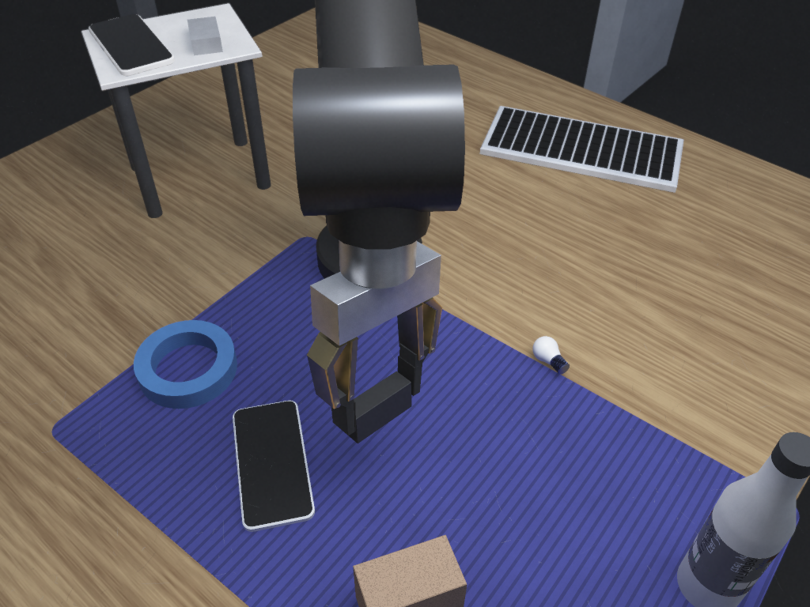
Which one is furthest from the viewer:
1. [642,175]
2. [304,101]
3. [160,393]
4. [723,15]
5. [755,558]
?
[723,15]

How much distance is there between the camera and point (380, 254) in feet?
1.96

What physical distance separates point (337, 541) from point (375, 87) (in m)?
0.45

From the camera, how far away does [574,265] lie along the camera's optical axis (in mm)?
1044

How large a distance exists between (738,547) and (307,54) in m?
1.14

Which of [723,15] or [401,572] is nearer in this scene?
[401,572]

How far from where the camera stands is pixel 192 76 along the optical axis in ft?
4.52

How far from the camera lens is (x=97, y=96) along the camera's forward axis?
280.2 centimetres

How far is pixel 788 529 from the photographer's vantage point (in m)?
0.61

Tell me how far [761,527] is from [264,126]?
0.96 metres

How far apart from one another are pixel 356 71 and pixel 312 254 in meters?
0.53

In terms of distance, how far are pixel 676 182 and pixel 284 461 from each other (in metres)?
0.72

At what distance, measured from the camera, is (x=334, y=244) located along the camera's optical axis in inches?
40.00

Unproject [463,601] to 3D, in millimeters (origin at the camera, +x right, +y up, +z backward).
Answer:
(52, -266, -690)

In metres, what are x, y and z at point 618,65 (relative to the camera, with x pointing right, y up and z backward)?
(0.726, 0.806, -2.617)

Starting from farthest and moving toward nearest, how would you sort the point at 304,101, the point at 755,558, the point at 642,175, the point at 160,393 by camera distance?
the point at 642,175, the point at 160,393, the point at 755,558, the point at 304,101

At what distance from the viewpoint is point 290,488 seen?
0.80 metres

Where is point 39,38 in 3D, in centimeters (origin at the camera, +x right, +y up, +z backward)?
(-146.5, 106.5, -309.7)

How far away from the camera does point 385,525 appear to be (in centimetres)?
77.7

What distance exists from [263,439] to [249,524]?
10.0cm

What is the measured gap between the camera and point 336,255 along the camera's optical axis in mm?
1001

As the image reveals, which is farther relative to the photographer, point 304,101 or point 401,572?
point 401,572

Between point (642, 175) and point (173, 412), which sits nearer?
point (173, 412)
